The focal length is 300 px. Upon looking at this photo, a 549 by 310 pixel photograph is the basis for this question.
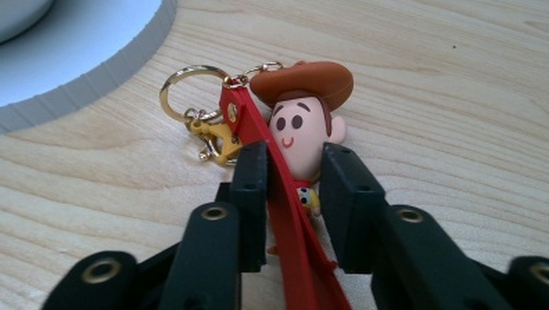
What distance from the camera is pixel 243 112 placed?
10.3cm

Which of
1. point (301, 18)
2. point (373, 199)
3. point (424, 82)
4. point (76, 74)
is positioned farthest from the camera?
point (301, 18)

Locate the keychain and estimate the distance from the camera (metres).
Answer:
(302, 130), 0.096 metres

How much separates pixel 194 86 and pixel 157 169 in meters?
0.047

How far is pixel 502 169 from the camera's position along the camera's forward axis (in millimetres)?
129

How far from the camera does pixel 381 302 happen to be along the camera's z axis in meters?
0.069

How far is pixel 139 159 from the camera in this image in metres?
0.127

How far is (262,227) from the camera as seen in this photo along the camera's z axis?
73mm

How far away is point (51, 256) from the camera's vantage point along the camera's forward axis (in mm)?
107

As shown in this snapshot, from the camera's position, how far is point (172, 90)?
14.6 centimetres

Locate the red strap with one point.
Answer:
(289, 220)

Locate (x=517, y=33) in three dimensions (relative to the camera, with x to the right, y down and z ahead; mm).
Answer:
(138, -69, 172)

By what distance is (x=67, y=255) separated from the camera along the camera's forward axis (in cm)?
10.8

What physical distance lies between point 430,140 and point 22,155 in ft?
0.586

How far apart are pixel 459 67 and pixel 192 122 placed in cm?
13.9

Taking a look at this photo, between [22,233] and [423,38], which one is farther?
[423,38]

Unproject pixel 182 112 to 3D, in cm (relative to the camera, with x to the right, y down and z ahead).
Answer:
(-4.3, -2.0, 14.0)

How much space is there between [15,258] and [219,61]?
11.9 cm

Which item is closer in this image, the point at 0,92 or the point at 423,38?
the point at 0,92
